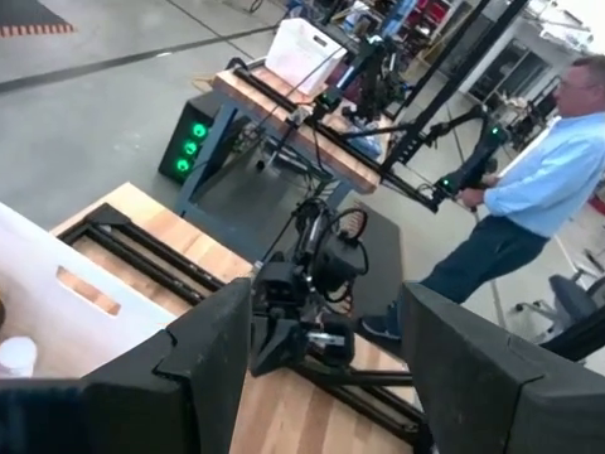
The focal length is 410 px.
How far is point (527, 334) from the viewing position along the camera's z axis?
10.644 feet

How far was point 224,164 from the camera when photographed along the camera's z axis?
2.436 meters

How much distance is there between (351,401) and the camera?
0.754 meters

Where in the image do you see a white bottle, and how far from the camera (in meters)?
(15,357), 0.435 meters

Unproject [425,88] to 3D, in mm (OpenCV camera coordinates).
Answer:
(699, -787, 2344)

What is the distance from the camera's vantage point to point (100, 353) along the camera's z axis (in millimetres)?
458

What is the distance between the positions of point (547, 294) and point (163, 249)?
4.067 m

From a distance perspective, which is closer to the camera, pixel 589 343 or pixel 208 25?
pixel 589 343

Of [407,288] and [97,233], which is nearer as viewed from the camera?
[407,288]

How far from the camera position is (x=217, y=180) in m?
2.290

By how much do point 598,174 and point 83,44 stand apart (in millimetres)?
3141

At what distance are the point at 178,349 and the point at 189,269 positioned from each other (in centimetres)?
72.6

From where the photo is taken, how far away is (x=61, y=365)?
48.2cm

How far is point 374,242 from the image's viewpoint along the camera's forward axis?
3.022m

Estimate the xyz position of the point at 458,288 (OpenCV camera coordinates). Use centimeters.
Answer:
(72.7, 28.7, 192.0)

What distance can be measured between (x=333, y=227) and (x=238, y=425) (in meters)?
0.338

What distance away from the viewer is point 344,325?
0.495m

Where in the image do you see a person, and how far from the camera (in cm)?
(543, 189), 158.0 cm

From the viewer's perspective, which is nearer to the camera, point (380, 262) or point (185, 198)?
point (185, 198)
